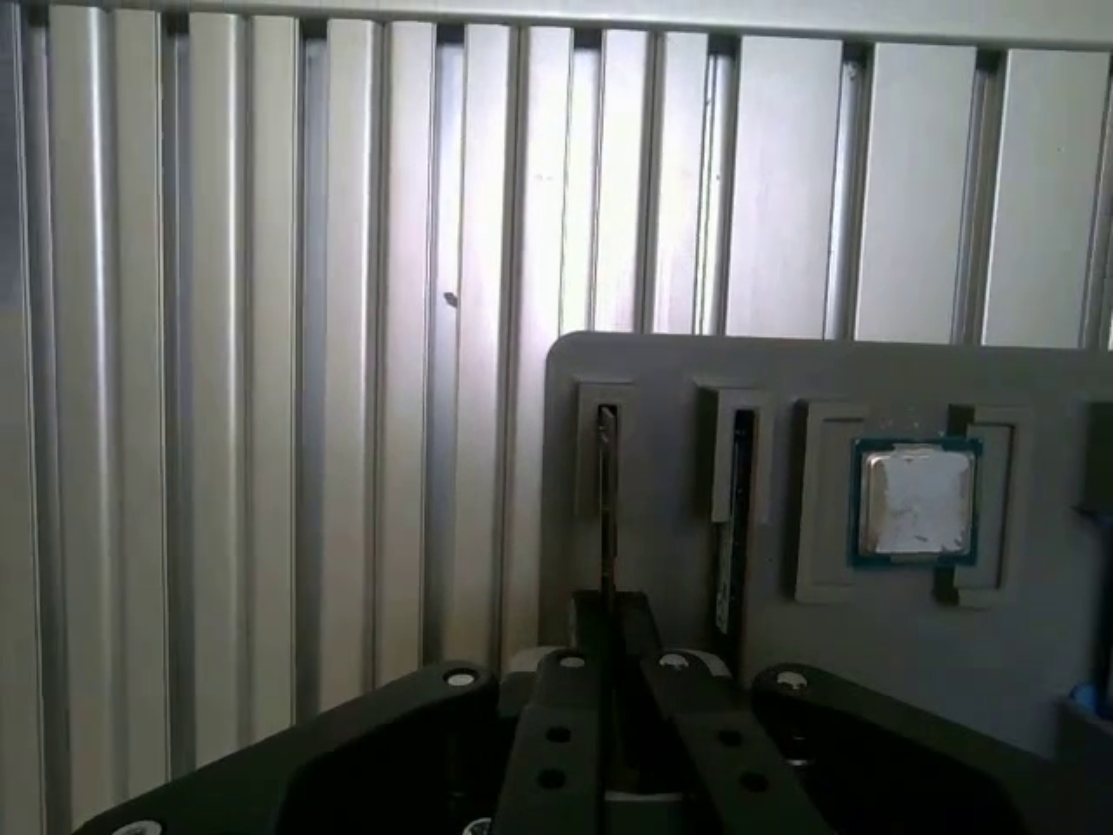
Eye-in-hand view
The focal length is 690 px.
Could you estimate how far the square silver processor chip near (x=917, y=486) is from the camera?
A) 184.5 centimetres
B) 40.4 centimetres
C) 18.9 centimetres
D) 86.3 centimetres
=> C
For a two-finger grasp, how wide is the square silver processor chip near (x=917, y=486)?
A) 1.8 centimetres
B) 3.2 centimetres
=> B
